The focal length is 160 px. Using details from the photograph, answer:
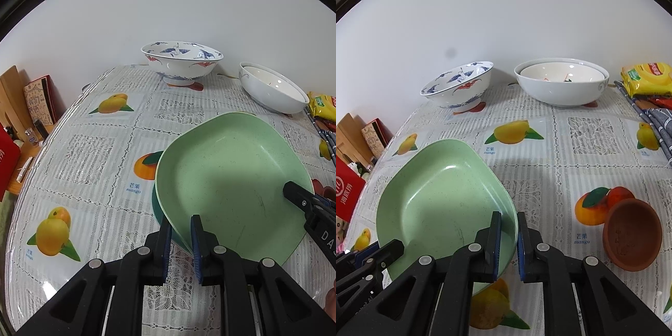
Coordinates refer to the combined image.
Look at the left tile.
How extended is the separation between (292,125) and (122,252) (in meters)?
0.397

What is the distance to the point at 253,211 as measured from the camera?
13.2 centimetres

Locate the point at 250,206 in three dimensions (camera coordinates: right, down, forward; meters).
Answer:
(0.078, 0.036, 0.134)

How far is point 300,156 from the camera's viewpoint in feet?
0.729

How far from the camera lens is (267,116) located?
0.877 feet

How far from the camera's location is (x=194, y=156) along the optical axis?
0.147 m

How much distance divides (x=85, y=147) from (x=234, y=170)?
0.204 m

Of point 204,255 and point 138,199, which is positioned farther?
point 138,199

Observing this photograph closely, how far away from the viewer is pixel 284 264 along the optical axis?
0.412 feet

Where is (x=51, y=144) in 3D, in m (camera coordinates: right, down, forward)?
(-0.204, -0.045, 0.220)

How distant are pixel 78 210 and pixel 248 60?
0.521m

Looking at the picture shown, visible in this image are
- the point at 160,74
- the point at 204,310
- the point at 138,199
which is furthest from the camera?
the point at 160,74

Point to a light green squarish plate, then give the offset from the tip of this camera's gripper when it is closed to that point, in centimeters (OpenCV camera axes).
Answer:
[230, 181], offset (4.9, -3.2, 1.5)

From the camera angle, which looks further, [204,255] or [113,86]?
[113,86]

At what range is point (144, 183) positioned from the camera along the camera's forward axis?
0.606 feet

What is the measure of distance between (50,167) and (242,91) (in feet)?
1.443

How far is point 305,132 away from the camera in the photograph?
26.5 centimetres

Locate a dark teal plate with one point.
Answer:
[156,207]

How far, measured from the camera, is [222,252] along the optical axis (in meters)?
0.070
